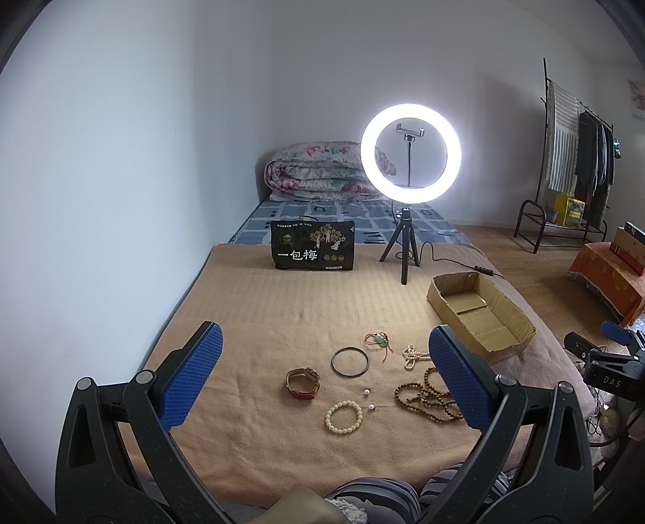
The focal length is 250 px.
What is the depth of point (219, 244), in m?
0.821
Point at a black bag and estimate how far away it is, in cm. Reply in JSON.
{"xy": [313, 245], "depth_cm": 69.9}
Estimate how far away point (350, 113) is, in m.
1.571
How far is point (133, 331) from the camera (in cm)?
38.3
